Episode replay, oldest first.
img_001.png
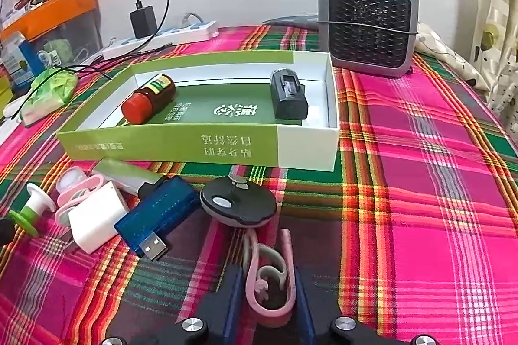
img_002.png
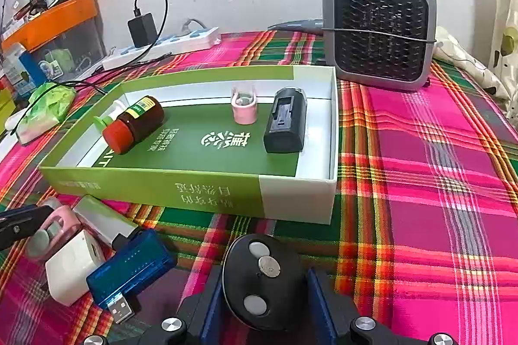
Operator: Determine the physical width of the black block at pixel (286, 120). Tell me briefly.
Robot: Approximately 27 mm.
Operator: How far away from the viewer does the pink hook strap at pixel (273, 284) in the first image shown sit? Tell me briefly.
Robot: Estimated at 115 mm.
